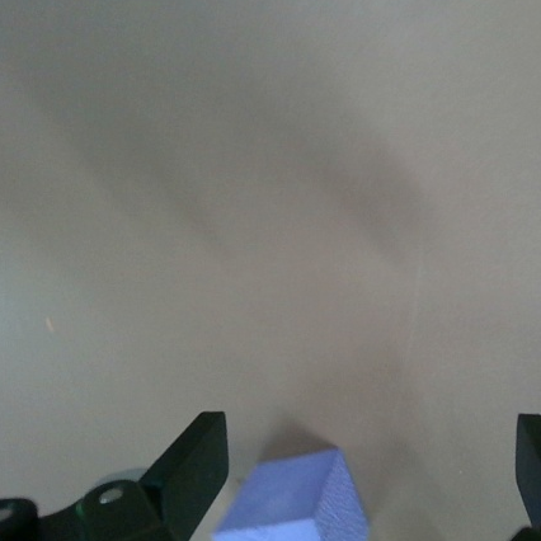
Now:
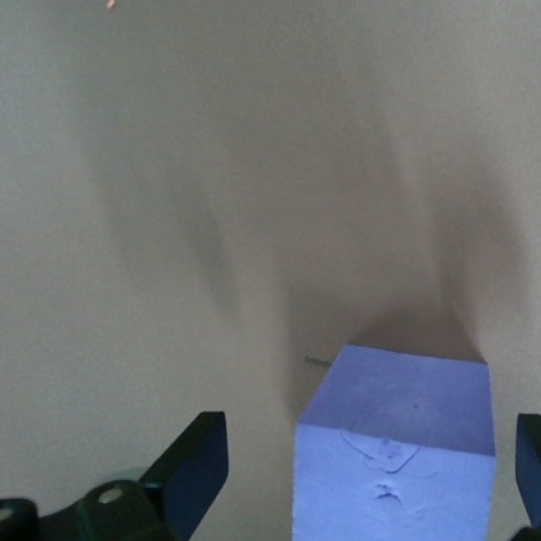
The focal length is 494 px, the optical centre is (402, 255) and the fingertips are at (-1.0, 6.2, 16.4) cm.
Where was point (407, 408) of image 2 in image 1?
[276, 501]
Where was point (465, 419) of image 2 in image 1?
[307, 497]
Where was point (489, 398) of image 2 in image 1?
[327, 475]
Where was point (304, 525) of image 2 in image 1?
out of view
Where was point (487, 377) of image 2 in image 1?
[332, 459]
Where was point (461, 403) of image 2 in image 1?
[309, 485]
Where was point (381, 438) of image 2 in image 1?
[256, 528]
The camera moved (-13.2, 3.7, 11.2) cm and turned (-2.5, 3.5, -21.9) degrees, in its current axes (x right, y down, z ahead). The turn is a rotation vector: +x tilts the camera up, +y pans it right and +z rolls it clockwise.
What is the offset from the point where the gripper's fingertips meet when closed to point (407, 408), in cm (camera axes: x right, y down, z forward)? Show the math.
Same point in image 1: (276, 501)
Lens distortion: small
With the camera's turn undone = (276, 501) rotated by (2.5, -3.5, 21.9) degrees = (167, 410)
Parallax in x = 167 - 407 = -240 px
Pixels from centre = 167 - 402 = -235 px
Depth = (focal length × move right - pixels from centre × move ahead) / parallax = (494 × (-13.2) - (-235) × 11.2) / (-240) = (-6520.8 - (-2632)) / (-240) = -3888.8 / (-240) = 16.2 cm
Right of the camera = (x - centre x) × depth / focal length = (407 - 402) × 16.2 / 494 = 0.2 cm
Down from the camera = (y - centre y) × depth / focal length = (408 - 255) × 16.2 / 494 = 5.0 cm
From the fingertips = (right, down, depth) - fingertips = (0.2, 5.0, 16.2) - (-1.0, 6.2, 16.4) = (1.2, -1.2, -0.2) cm
If I closed now, would that point be between the fingertips? maybe
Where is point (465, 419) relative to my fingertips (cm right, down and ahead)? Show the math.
Same point in image 1: (307, 497)
Lens distortion: small
With the camera's turn undone = (307, 497) rotated by (2.5, -3.5, 21.9) degrees = (198, 417)
Parallax in x = 198 - 465 = -267 px
Pixels from centre = 198 - 402 = -204 px
Depth = (focal length × move right - pixels from centre × move ahead) / parallax = (494 × (-13.2) - (-204) × 11.2) / (-267) = (-6520.8 - (-2284.8)) / (-267) = -4236 / (-267) = 15.9 cm
Right of the camera = (x - centre x) × depth / focal length = (465 - 402) × 15.9 / 494 = 2.0 cm
Down from the camera = (y - centre y) × depth / focal length = (419 - 255) × 15.9 / 494 = 5.3 cm
From the fingertips = (right, down, depth) - fingertips = (2.0, 5.3, 15.9) - (-1.0, 6.2, 16.4) = (3.0, -0.9, -0.5) cm
If I closed now, would that point be between the fingertips? maybe
